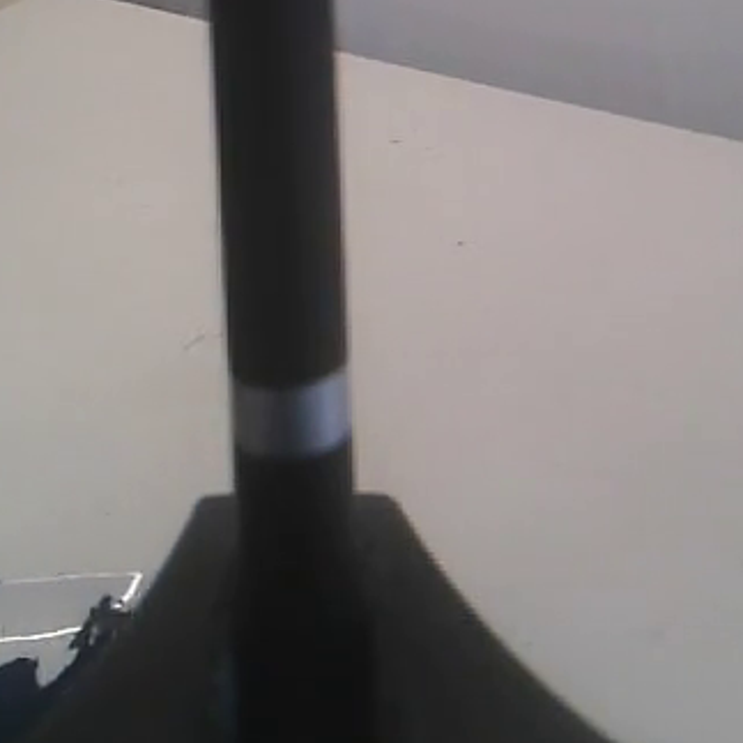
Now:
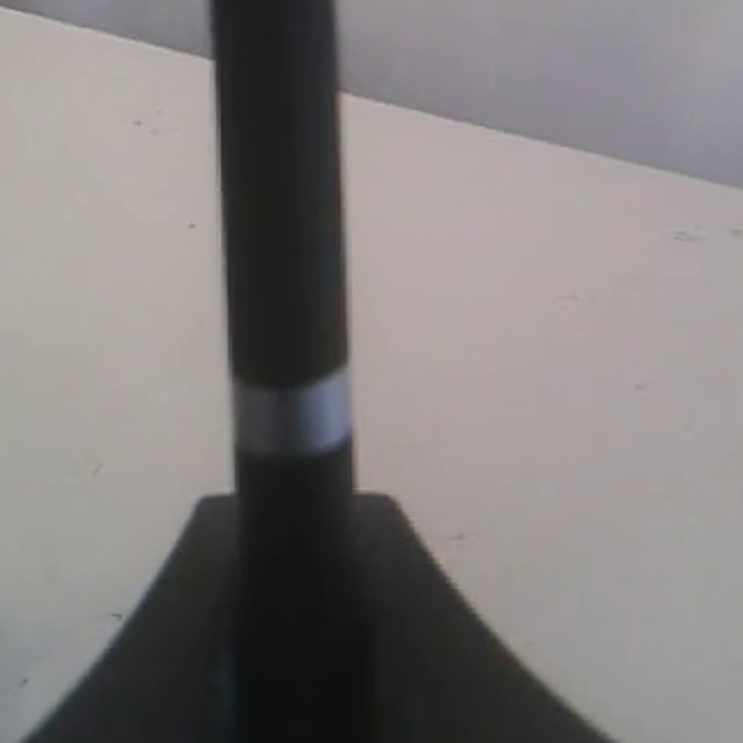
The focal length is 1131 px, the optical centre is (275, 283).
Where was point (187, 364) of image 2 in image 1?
[466, 380]
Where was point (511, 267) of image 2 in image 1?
out of view
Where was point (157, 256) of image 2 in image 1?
[425, 272]
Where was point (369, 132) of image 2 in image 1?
[639, 152]
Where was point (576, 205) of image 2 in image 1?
out of view
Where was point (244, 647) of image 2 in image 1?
on the gripper
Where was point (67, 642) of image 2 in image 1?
hidden
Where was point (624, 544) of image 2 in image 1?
out of view
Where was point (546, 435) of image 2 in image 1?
out of view
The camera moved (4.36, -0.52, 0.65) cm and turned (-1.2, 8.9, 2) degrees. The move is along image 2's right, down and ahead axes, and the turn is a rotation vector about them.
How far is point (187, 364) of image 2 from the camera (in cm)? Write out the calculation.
Same point in image 1: (466, 380)
Lens distortion: small
With the camera's turn undone = (466, 380) rotated by (1.2, -8.9, -2) degrees = (291, 351)
Shift in x = 291 − 187 = 104 px
Pixels from centre = 291 − 275 = 16 px
Depth = (focal length × move right − pixels from centre × move ahead) ÷ shift = (1131 × 4.36 − 16 × 0.65) ÷ 104 = (4931.16 − 10.4) ÷ 104 = 4920.76 ÷ 104 = 47.3 cm
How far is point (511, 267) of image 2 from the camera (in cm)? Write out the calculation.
Same point in image 1: out of view, so can't triangulate
Depth by eye ≈ 48.1 cm
